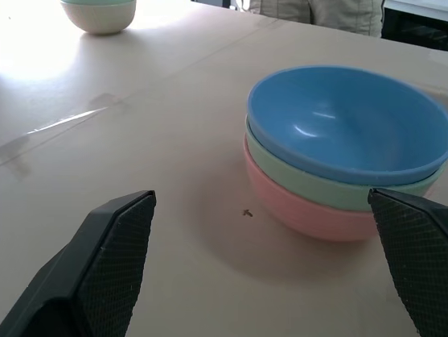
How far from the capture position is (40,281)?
0.201ft

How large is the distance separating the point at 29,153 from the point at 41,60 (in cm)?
25.0

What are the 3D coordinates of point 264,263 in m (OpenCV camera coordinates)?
(0.027, 0.063, 0.209)

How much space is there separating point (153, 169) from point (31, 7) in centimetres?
63.2

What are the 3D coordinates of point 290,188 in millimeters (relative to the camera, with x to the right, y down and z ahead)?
(39, 12, 184)

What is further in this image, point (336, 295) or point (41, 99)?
point (41, 99)

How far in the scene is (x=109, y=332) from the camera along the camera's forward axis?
0.068 meters

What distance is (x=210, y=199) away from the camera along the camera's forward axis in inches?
9.99

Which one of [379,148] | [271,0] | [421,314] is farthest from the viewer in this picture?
[271,0]

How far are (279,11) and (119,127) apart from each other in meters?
0.697

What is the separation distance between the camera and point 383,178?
0.536ft

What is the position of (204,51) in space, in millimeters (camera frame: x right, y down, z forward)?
(-31, -195, 531)

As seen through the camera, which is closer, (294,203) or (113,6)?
(294,203)

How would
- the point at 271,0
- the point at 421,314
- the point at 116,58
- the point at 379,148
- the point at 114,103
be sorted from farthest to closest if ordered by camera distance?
the point at 271,0 > the point at 116,58 > the point at 114,103 > the point at 379,148 > the point at 421,314

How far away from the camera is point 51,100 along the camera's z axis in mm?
381

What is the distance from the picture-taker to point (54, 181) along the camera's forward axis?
0.269m

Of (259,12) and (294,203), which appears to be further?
(259,12)

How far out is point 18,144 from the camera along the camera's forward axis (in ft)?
1.015

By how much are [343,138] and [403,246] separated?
0.200 m

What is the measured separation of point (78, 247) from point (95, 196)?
20.0 centimetres

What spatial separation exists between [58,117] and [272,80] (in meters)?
0.241

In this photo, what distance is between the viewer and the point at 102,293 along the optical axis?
6.6 centimetres

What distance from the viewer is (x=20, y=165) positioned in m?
0.284
